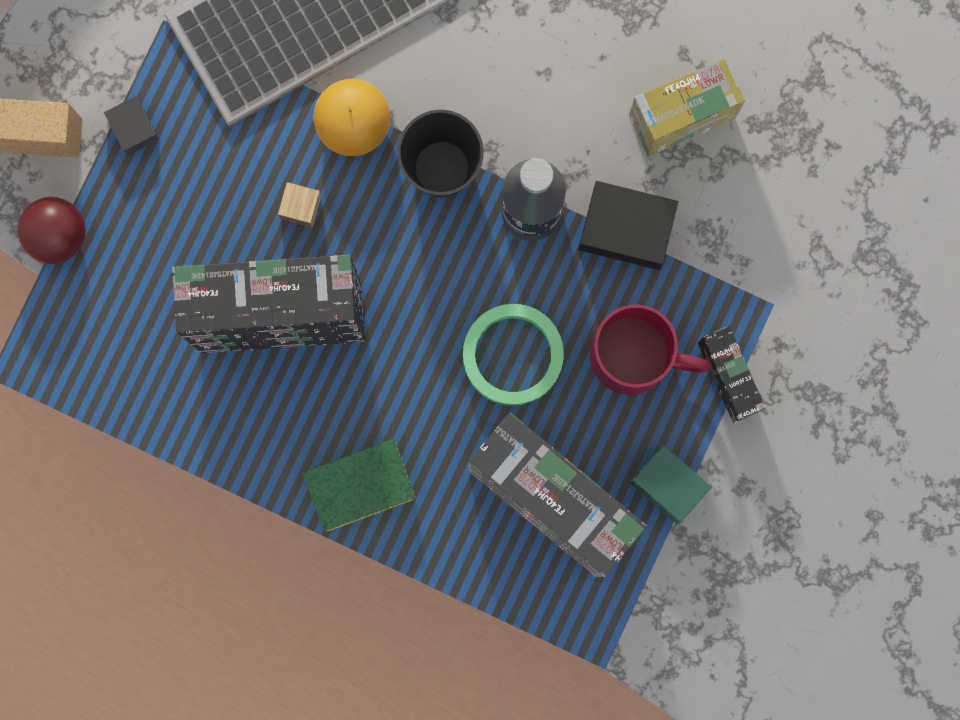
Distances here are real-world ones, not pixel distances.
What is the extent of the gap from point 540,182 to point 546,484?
27.5 centimetres

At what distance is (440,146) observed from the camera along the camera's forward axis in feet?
8.214

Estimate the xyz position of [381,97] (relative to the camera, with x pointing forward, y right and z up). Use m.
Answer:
(2.460, -0.097, 0.259)

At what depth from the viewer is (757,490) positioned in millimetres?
2478

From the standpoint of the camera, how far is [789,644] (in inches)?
97.04

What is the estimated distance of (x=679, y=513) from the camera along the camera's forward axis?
242.0cm

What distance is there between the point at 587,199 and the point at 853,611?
48.8cm

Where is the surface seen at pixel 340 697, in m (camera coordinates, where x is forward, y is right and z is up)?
(3.091, -0.173, -0.418)

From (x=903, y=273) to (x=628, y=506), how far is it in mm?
362

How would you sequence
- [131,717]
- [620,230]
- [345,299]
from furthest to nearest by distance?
[131,717]
[620,230]
[345,299]

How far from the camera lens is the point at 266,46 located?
2.499 meters

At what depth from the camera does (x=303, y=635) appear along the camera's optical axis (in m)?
3.097

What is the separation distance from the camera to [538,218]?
7.733 ft

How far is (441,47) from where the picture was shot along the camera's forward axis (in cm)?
251.7

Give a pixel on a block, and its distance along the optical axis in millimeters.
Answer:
(131,125), 2481 millimeters

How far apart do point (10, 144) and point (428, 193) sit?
16.44 inches

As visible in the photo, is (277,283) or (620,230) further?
(620,230)
